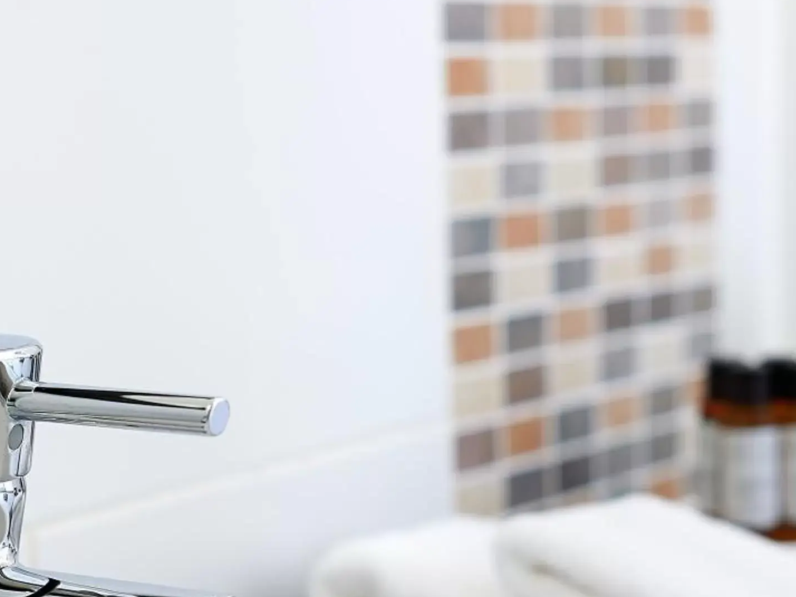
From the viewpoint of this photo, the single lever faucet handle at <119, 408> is 82 cm away.
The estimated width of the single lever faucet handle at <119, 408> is 1 cm.
